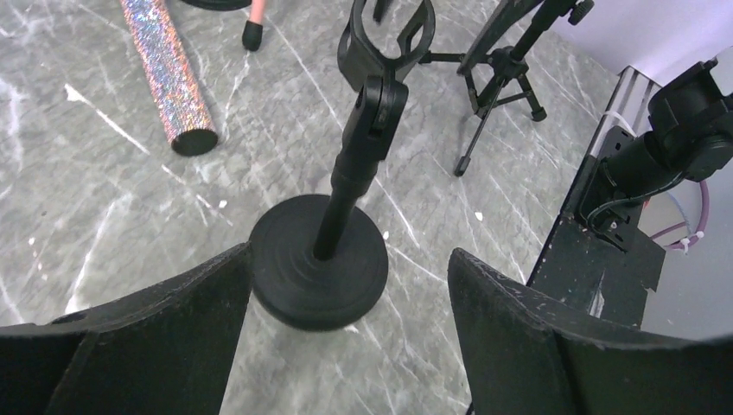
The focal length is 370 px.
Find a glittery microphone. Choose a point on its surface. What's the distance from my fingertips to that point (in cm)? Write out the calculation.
Where the fingertips would meet: at (350, 253), depth ≈ 14.9 cm
Glittery microphone: at (171, 79), depth ≈ 30.9 cm
Forward = object depth − fingertip depth = 30.9 − 14.9 = 16.0 cm
Right of the fingertips ≈ -15.6 cm
Down from the fingertips ≈ -12.6 cm
Straight-line distance = √(forward² + right² + down²) = √(16.0² + (-15.6)² + (-12.6)²) = 25.7 cm
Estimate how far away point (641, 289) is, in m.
0.390
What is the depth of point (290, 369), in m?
0.265
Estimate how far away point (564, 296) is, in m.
0.361
